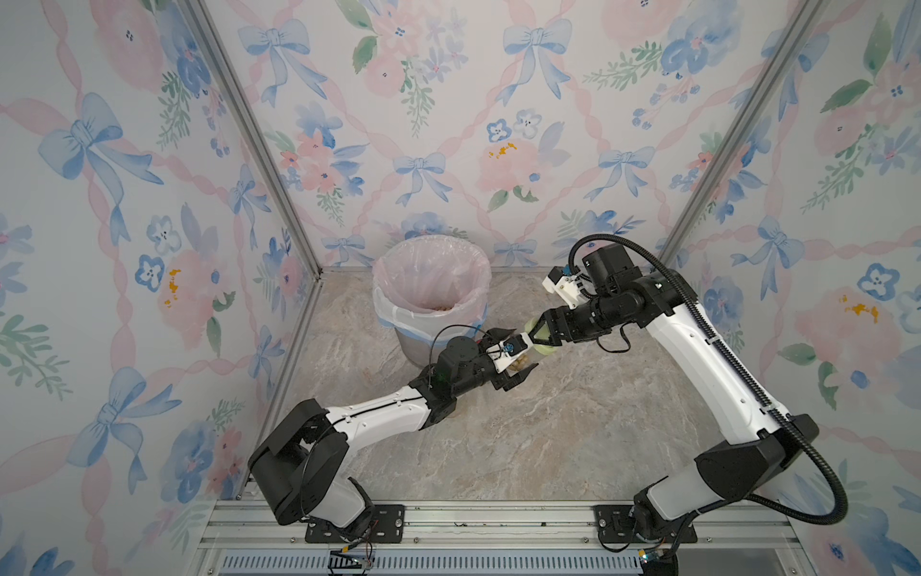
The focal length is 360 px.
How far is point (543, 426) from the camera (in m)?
0.898
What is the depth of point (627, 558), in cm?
72.4
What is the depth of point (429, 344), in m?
0.816
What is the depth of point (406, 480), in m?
0.816
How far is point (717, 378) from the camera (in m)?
0.447
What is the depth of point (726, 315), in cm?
95.1
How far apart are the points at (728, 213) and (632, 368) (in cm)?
48.2
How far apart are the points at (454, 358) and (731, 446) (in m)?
0.397
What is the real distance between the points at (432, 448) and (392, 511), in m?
0.157
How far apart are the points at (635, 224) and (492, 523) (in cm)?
93.8
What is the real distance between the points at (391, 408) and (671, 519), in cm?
52.4
